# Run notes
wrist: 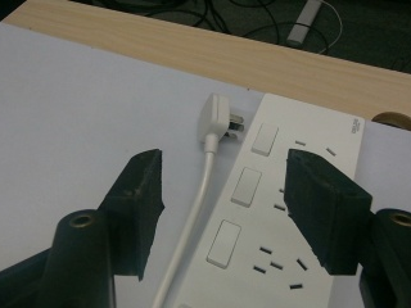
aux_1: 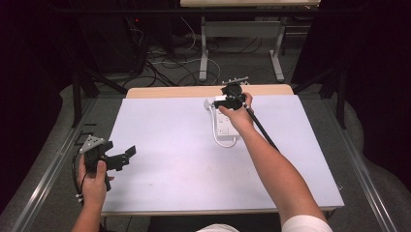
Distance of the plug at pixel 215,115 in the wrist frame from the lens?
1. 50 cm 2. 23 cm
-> 2
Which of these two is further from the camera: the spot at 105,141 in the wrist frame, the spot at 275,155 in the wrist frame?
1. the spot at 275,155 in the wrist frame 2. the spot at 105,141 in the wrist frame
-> 2
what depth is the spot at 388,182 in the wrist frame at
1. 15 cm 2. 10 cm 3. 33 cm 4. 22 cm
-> 4
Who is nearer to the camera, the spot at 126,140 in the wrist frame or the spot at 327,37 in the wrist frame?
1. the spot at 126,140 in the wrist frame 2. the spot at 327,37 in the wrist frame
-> 1
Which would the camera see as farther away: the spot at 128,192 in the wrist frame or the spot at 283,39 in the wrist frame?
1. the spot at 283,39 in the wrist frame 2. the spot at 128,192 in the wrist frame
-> 1
